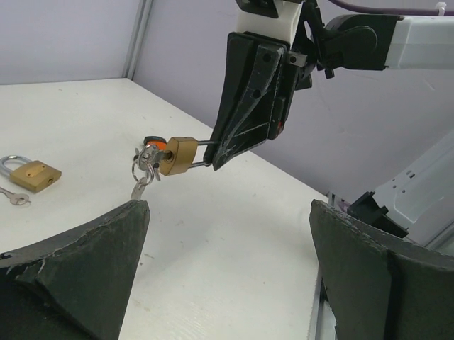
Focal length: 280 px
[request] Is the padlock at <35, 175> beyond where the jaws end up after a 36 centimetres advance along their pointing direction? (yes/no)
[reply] No.
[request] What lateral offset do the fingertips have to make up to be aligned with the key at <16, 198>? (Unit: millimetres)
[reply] 271 millimetres left to line up with the key at <16, 198>.
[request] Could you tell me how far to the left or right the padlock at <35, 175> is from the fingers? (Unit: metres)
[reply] Probably 0.264 metres left.
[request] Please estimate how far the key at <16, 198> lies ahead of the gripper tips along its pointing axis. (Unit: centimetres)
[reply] The key at <16, 198>: 11.4 centimetres.
